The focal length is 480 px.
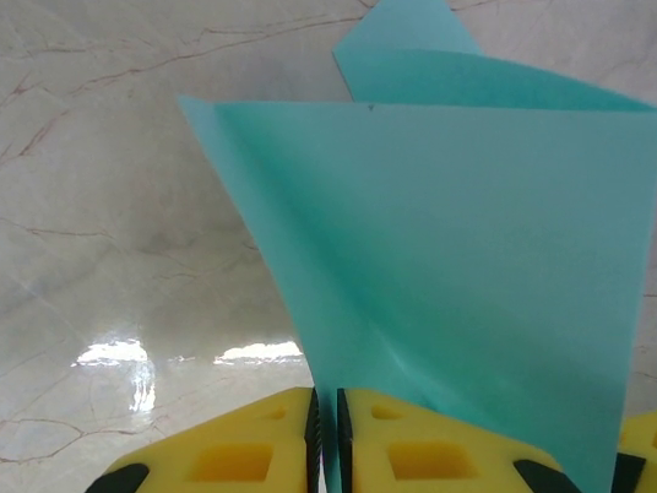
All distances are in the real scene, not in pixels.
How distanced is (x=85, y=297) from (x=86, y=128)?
38mm

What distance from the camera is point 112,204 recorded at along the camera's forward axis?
0.340 feet

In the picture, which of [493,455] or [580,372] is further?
[580,372]

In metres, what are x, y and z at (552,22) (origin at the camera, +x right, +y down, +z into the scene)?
(0.053, -0.053, 0.112)

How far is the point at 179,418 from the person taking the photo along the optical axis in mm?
120

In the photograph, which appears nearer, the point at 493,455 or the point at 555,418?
the point at 493,455

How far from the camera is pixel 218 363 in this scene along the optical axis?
11.8cm

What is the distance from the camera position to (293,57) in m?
0.10

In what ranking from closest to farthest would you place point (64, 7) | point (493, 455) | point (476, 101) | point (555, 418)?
point (493, 455) → point (64, 7) → point (476, 101) → point (555, 418)

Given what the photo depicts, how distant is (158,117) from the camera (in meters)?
0.10

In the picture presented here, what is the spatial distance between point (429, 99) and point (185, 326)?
7.8 centimetres

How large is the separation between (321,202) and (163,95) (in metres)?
0.04

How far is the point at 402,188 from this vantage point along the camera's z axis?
11.2 cm

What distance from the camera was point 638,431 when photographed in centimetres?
12.3

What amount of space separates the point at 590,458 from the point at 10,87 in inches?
6.33

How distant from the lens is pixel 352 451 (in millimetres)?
69

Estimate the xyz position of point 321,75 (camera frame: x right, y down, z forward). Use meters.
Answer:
(-0.001, -0.038, 0.105)
